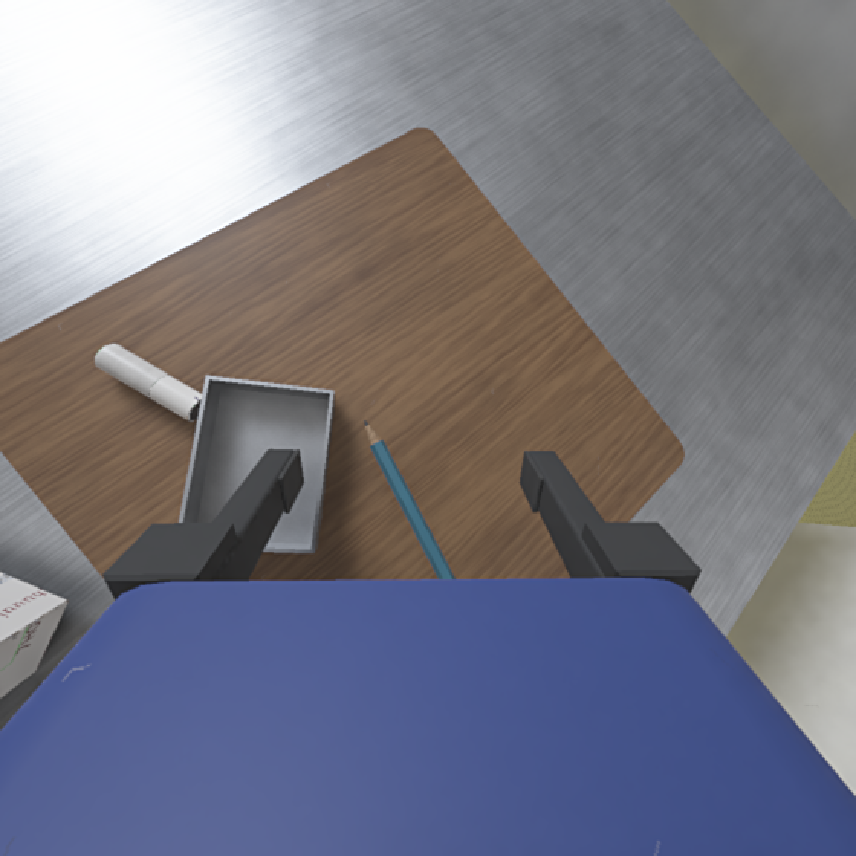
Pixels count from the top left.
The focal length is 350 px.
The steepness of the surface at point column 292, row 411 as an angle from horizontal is 0 degrees.
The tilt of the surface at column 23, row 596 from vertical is 17 degrees.
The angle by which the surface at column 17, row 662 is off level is 90 degrees.
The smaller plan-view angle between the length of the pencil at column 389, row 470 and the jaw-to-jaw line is 61 degrees.
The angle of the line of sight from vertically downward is 14 degrees.
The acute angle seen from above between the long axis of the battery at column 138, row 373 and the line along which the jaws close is 30 degrees.
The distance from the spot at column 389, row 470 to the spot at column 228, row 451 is 3.3 in.
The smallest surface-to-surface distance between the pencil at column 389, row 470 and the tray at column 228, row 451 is 0.7 in.
